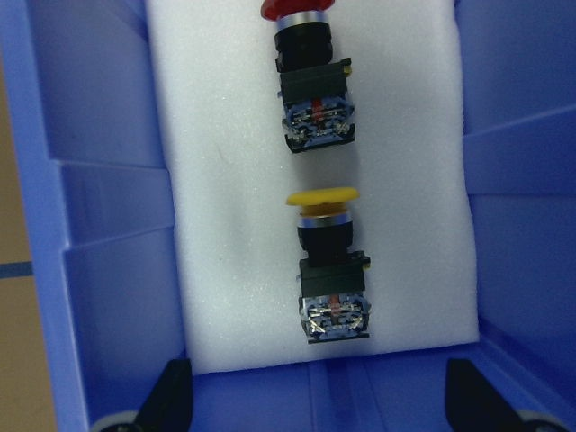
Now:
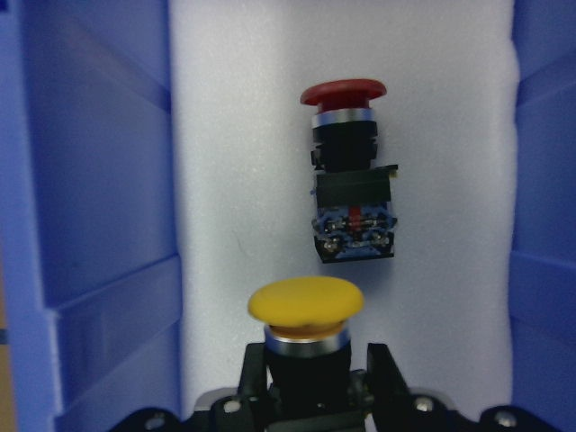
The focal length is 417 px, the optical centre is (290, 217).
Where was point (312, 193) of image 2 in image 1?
[279, 94]
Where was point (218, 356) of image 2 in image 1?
[211, 256]
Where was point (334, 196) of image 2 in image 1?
[297, 91]
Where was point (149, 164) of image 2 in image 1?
[132, 78]
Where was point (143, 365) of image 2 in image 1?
[142, 249]
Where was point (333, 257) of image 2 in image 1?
[302, 147]
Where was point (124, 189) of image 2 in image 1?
[110, 91]
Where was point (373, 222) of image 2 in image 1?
[334, 112]
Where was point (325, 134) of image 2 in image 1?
[284, 37]
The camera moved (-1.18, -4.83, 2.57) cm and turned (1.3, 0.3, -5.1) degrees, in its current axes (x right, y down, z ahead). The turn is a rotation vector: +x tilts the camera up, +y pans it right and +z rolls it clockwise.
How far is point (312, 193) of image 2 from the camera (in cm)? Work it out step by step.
Same point in image 1: (279, 94)
Lens distortion: small
Without the rotation = (279, 94) rotated by (-1.3, -0.3, 5.1) degrees = (287, 104)
Parallax in y = 104 - 193 = -89 px
Pixels from centre = 104 - 217 = -113 px
Depth = (focal length × move down - pixels from centre × move ahead) / parallax = (417 × (-4.83) - (-113) × 2.57) / (-89) = (-2014.11 - (-290.41)) / (-89) = -1723.7 / (-89) = 19.4 cm
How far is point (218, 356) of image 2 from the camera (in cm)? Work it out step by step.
Same point in image 1: (211, 256)
Lens distortion: small
Without the rotation = (211, 256) rotated by (-1.3, -0.3, 5.1) degrees = (205, 258)
Parallax in y = 258 - 356 = -98 px
Pixels from centre = 258 - 217 = 41 px
Depth = (focal length × move down - pixels from centre × move ahead) / parallax = (417 × (-4.83) - 41 × 2.57) / (-98) = (-2014.11 - 105.37) / (-98) = -2119.48 / (-98) = 21.6 cm
